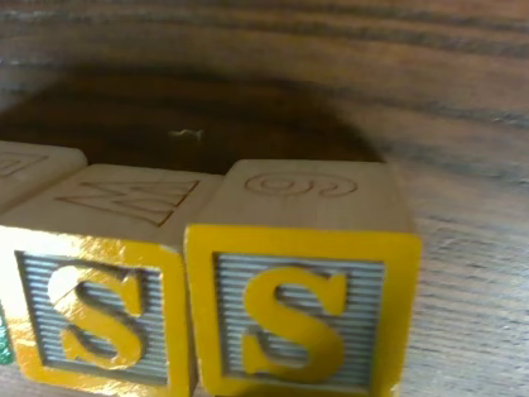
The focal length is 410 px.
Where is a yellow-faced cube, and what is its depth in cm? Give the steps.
Pixel: (306, 245)
Opposite edges: (189, 279), (413, 288)
Apparent size = √((413 − 189)² + (288 − 279)²) = 224 px
Actual size ≈ 3.0 cm
Distance = focal length × actual size ÷ apparent size = 410 × 3.0 ÷ 224 = 5.5 cm
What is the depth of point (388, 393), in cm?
6.0
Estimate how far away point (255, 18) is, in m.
0.07
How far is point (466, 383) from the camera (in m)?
0.10
